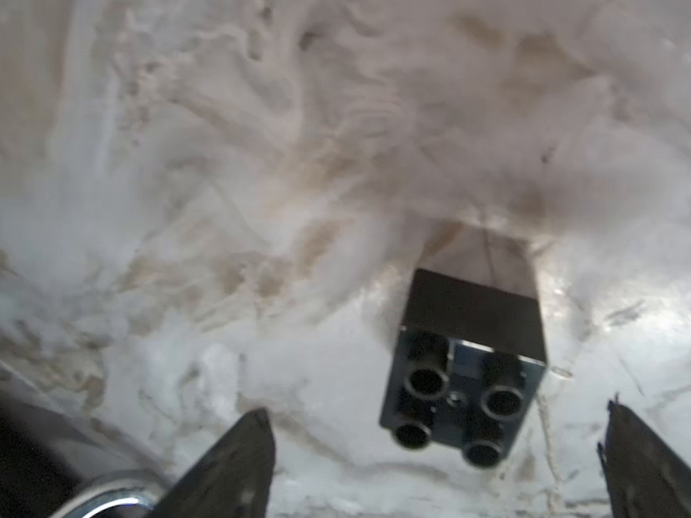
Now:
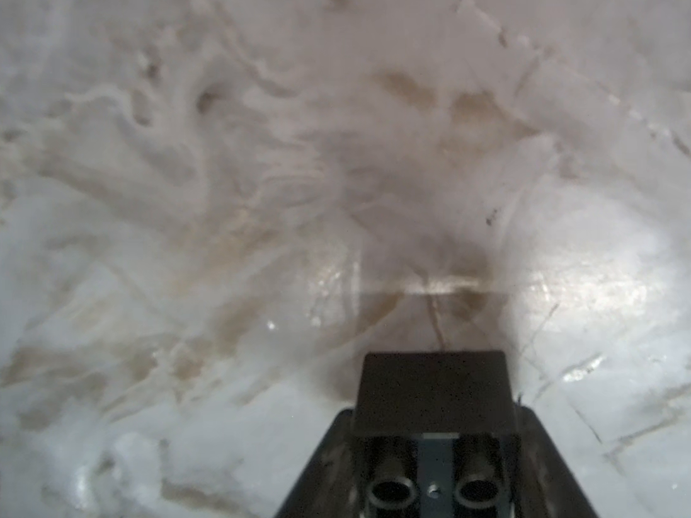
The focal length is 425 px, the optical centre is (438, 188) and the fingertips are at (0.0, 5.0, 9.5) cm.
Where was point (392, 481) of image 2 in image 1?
[431, 371]
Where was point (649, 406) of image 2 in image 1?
out of view
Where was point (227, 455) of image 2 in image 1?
[295, 374]
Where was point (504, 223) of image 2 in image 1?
[558, 162]
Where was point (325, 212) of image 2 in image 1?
[398, 144]
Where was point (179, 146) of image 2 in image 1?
[282, 79]
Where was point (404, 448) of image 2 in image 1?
[442, 349]
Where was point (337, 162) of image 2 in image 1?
[412, 97]
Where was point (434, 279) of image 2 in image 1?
[490, 214]
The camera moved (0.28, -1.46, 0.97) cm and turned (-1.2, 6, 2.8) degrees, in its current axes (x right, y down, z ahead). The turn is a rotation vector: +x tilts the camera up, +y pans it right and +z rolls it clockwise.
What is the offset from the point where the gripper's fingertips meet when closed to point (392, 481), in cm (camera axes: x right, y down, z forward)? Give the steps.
Same point in image 1: (431, 371)
Lens distortion: small
Corrected for the turn = (431, 371) rotated by (1.2, -6, -2.8) degrees = (395, 363)
Disparity in y = 363 − 481 = -118 px
Pixels from centre = 363 − 188 = 175 px
Depth = (focal length × move down − pixels from centre × move ahead) ÷ disparity = (425 × (-1.46) − 175 × 0.97) ÷ (-118) = (-620.5 − 169.75) ÷ (-118) = -790.25 ÷ (-118) = 6.7 cm
Right of the camera ≈ -0.7 cm
Down from the camera ≈ 4.3 cm
From the fingertips = (right, down, depth) − fingertips = (-0.7, 4.3, 6.7) − (0.0, 5.0, 9.5) = (-0.7, -0.7, -2.8) cm
Is that point where the fingertips would close? no
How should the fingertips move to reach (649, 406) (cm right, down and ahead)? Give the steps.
Same point in image 1: out of view, so can't triangulate
Depth by eye ≈ 10.4 cm
Right of the camera ≈ 5.2 cm
Down from the camera ≈ 5.0 cm
From the fingertips = (right, down, depth) − fingertips = (5.2, 5.0, 10.4) − (0.0, 5.0, 9.5) = (5.2, 0.0, 0.9) cm
Is that point where the fingertips would close? no
